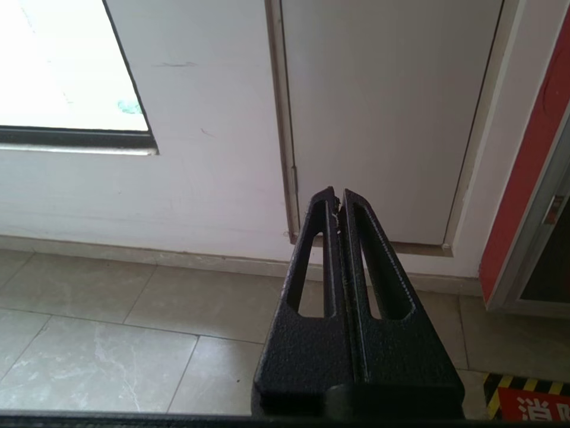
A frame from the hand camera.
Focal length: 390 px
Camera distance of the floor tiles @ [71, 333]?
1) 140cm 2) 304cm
1)
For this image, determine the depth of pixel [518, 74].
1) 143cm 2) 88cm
2)
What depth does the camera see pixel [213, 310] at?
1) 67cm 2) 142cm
2)
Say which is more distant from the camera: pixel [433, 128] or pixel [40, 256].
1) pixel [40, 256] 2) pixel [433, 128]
1)
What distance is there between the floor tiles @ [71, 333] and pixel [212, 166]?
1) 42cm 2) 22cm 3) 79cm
3)
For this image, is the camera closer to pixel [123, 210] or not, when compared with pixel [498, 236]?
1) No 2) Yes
1)
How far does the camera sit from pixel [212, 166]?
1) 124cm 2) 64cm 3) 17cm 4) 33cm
1)
